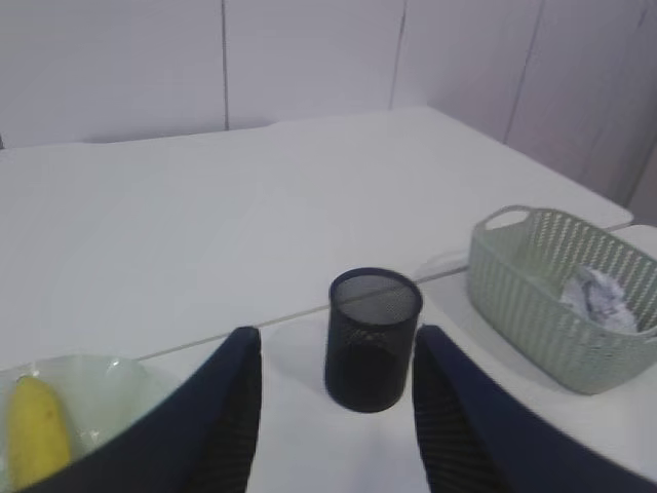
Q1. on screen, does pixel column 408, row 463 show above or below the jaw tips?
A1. below

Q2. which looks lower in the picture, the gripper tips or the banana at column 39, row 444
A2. the banana at column 39, row 444

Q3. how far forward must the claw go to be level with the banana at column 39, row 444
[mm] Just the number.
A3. 179

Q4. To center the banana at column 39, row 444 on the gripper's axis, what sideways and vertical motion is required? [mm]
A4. 208 to the left; 198 down

